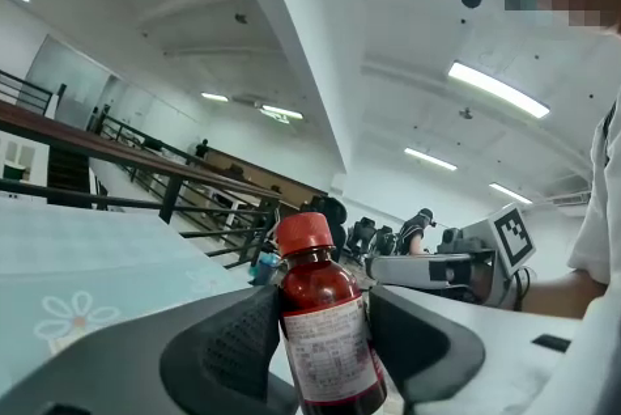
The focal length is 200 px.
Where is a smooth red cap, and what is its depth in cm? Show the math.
Position in the image: (303, 236)
Edge pixels: (274, 238), (328, 228)
Apparent size = √((328 − 274)² + (238 − 228)²) = 55 px
Physical size ≈ 2.9 cm
Depth = focal length × physical size / apparent size = 200 × 2.9 / 55 = 10.5 cm
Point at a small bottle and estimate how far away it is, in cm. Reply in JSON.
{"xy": [328, 330], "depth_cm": 7.9}
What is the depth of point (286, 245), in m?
0.10
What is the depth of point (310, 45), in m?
1.43
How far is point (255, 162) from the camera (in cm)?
601.3
